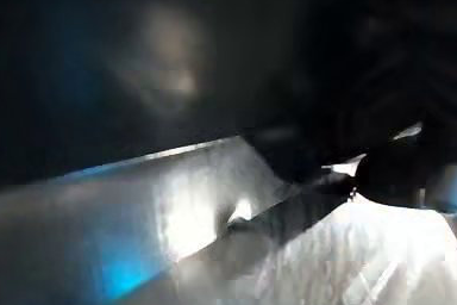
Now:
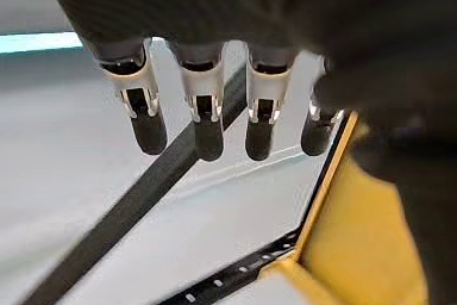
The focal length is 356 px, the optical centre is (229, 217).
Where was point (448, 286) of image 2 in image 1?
on the gripper
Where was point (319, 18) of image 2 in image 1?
on the gripper
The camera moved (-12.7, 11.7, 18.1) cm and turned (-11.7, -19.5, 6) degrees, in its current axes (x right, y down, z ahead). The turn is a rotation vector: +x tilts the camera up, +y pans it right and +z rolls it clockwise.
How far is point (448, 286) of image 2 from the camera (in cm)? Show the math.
Same point in image 1: it moves with the camera, so can't triangulate
Depth by eye ≈ 6.4 cm
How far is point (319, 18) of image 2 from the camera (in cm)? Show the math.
Same point in image 1: it moves with the camera, so can't triangulate
Depth by eye ≈ 5.6 cm
